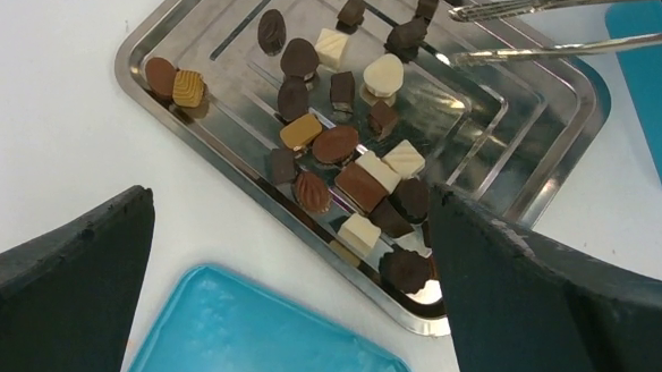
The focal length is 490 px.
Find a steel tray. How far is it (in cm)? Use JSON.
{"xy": [499, 124], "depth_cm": 39.5}
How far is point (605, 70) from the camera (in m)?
0.407
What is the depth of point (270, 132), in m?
0.399
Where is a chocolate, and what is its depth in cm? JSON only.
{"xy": [272, 33], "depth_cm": 41.2}
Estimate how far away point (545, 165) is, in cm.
38.1
